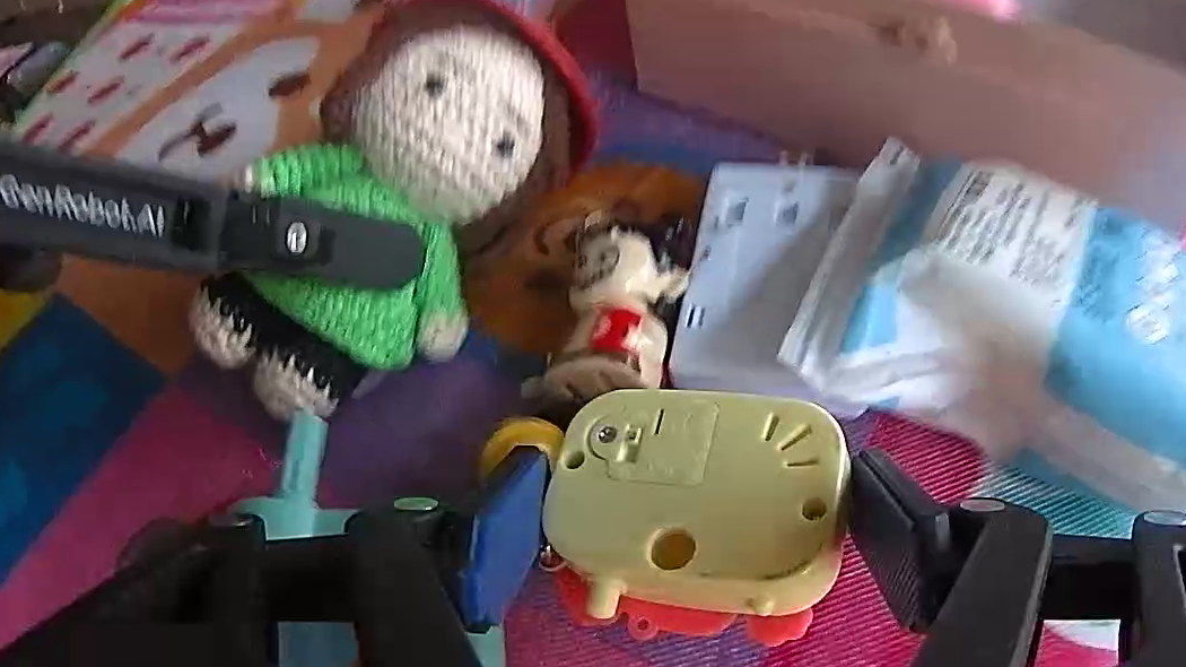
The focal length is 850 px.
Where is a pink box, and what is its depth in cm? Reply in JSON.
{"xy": [1113, 85], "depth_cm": 19.7}
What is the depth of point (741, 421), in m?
0.127
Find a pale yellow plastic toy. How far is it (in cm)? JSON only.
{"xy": [692, 499], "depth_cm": 12.0}
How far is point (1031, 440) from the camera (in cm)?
17.4
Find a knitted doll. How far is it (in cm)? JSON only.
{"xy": [460, 115], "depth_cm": 21.5}
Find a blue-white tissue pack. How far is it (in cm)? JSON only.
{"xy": [975, 300], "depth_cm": 17.0}
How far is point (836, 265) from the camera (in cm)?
19.7
